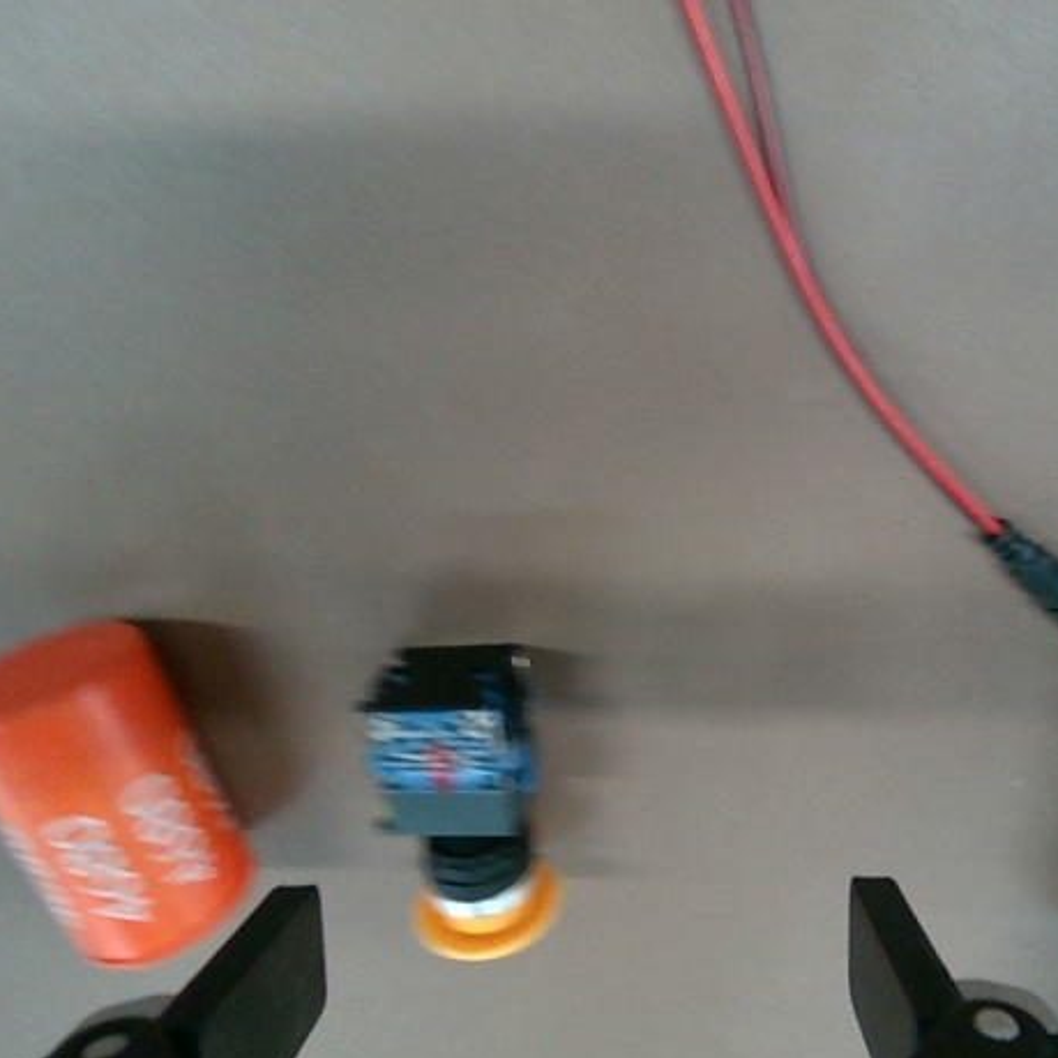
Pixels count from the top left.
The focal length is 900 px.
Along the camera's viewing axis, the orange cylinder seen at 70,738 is 20.8cm out.
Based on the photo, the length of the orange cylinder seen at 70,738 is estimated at 8.9cm.
